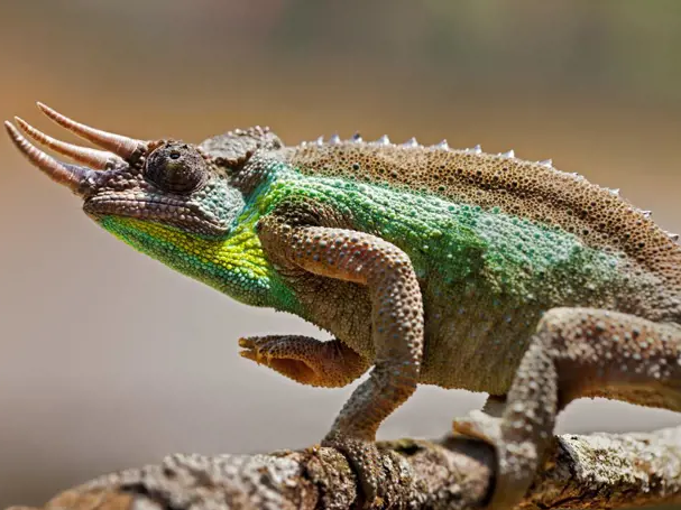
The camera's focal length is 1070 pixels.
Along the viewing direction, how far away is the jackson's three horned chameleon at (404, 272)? 183 mm
